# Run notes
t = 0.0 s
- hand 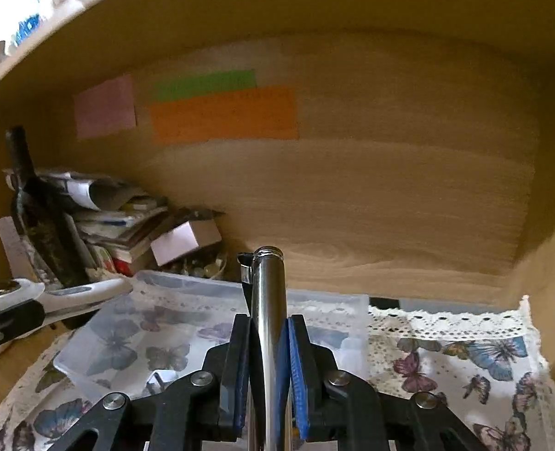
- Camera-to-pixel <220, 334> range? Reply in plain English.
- Its depth is about 312 mm.
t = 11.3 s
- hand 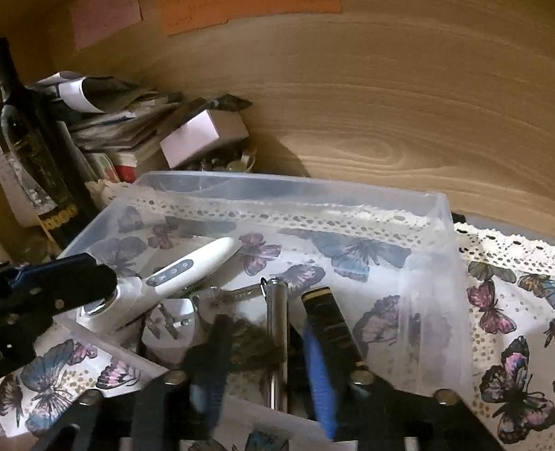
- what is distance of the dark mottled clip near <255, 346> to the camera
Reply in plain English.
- Maybe 166 mm.
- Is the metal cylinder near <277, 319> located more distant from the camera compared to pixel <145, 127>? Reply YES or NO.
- NO
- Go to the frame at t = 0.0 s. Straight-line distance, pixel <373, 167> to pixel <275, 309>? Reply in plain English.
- I get 258 mm.
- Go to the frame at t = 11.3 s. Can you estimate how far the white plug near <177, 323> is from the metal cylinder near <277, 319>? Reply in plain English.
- About 66 mm apart.
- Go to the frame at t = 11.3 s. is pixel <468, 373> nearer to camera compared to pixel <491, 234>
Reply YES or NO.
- YES
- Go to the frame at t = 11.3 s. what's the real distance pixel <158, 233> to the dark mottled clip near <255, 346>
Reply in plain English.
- Estimated: 180 mm.
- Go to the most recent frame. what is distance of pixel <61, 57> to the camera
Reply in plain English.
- Somewhere near 318 mm.
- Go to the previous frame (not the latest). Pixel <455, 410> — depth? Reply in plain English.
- The camera is 188 mm from pixel <455, 410>.
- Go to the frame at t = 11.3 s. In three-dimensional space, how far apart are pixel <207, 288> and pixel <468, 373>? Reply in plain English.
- Close to 191 mm.
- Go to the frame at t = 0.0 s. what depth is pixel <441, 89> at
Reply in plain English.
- Estimated at 259 mm.
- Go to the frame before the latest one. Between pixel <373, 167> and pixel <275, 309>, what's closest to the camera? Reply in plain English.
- That would be pixel <275, 309>.
